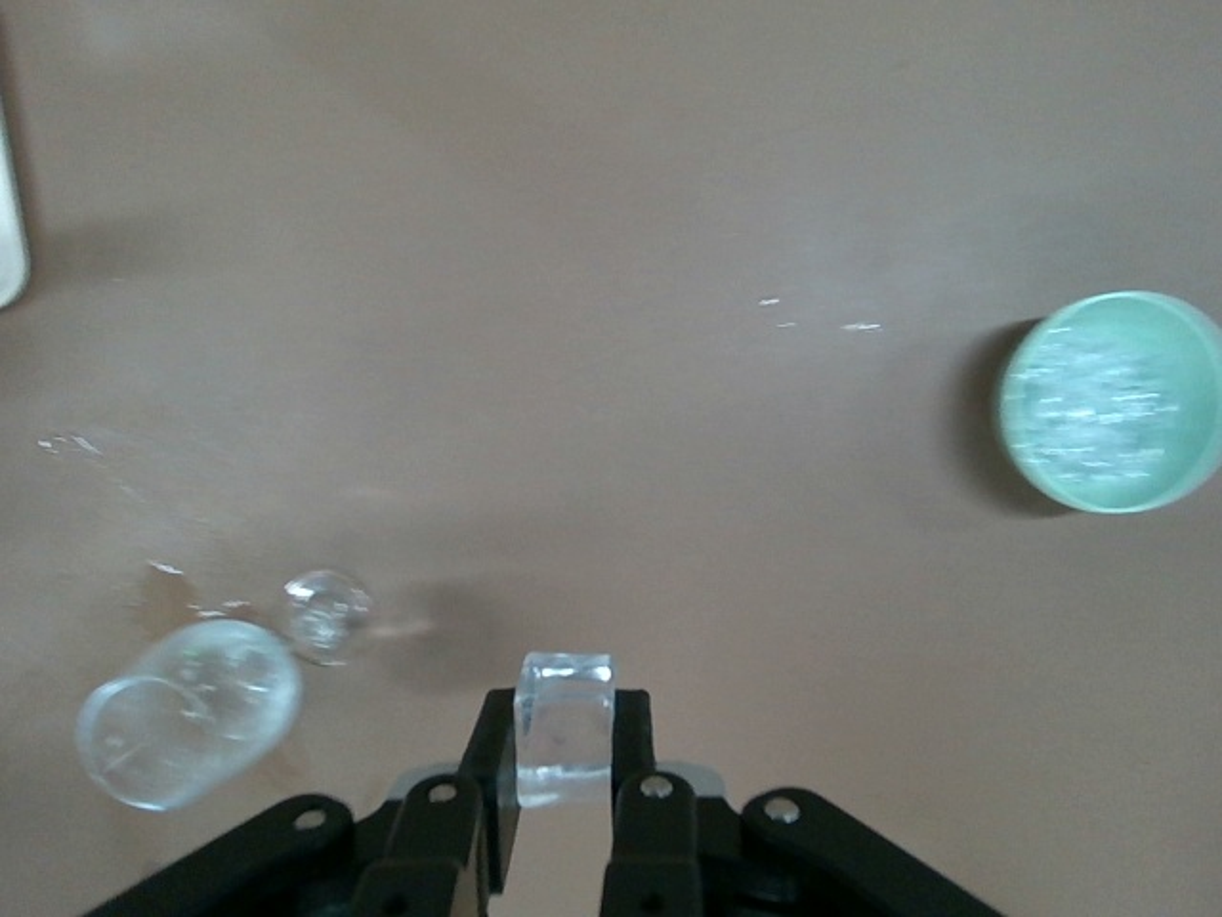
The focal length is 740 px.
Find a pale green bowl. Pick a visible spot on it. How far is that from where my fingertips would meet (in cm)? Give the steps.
Where the fingertips would meet: pixel (566, 730), depth ~ 16.4 cm
Pale green bowl: pixel (1110, 396), depth ~ 47.8 cm
Ahead = object depth - fingertip depth = 47.8 - 16.4 = 31.4 cm
Right of the fingertips ~ 33.4 cm
Down from the fingertips ~ -10.2 cm
Distance = sqrt(ahead**2 + right**2 + down**2) = sqrt(31.4**2 + 33.4**2 + (-10.2)**2) = 47.0 cm
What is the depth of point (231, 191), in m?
0.510
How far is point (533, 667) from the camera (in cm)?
17.0
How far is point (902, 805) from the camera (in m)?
0.530
